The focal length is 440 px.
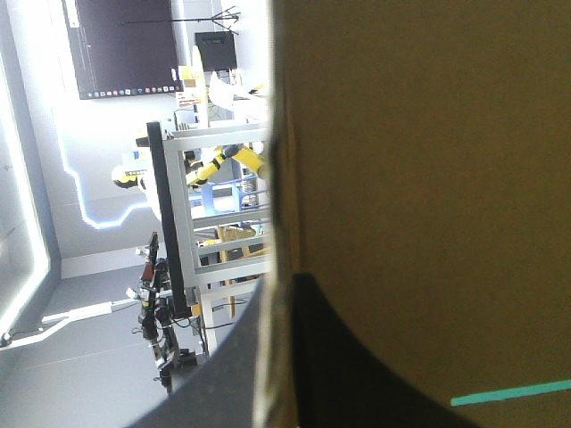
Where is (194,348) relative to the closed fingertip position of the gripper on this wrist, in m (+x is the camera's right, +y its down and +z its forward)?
(-0.459, 0.790, 2.208)

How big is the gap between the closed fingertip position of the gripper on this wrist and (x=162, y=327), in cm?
196.2

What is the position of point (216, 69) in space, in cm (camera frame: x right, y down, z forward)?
(-67.4, -126.4, 453.5)

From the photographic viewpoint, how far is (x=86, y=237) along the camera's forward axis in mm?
5039

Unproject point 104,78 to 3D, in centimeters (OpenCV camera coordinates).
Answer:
(-186.6, -119.4, 468.1)

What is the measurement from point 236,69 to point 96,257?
2.624 meters

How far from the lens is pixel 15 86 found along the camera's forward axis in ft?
14.559

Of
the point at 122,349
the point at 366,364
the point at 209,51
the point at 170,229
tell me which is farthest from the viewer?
the point at 209,51

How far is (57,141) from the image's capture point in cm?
474.3

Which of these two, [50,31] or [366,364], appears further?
[50,31]

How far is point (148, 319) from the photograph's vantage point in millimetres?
1860

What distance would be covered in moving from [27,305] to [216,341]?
3.063 meters

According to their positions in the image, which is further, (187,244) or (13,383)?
(13,383)

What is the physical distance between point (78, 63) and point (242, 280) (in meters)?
3.665

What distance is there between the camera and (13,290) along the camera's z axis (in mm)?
4207

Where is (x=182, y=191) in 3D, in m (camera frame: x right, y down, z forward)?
(-0.379, -0.003, 1.680)

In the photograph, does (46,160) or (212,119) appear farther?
(46,160)

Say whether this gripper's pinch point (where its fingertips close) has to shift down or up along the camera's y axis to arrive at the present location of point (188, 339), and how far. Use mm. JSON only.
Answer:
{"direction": "down", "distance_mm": 736}

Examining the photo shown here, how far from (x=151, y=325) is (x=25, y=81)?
378.5 cm

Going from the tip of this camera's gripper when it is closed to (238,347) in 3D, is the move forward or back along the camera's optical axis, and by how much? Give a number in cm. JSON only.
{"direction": "back", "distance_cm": 3.9}

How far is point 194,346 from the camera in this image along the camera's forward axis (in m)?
2.326

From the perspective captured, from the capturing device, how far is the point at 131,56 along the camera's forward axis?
15.358 ft

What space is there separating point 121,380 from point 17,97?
2.985 metres

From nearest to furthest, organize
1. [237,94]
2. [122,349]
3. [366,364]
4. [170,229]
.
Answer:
1. [366,364]
2. [170,229]
3. [237,94]
4. [122,349]

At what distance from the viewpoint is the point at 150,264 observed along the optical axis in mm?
2099

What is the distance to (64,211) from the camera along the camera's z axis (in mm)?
4922

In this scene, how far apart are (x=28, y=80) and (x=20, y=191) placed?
1.139m
